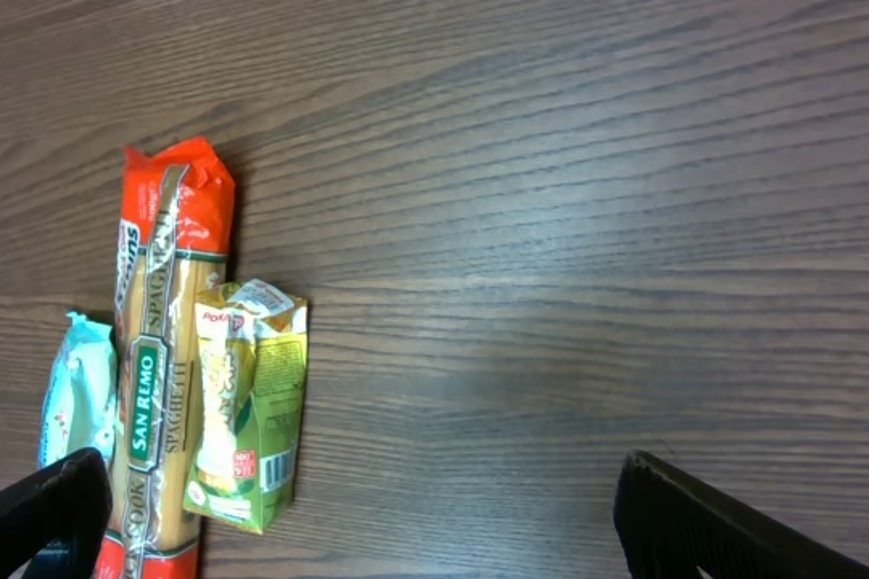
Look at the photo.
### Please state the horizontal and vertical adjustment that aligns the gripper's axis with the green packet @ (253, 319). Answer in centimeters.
Left: 5.9cm and down: 6.2cm.

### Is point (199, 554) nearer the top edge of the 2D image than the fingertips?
No.

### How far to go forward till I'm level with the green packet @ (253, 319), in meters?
0.178m.

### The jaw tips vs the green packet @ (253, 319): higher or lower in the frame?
Lower.

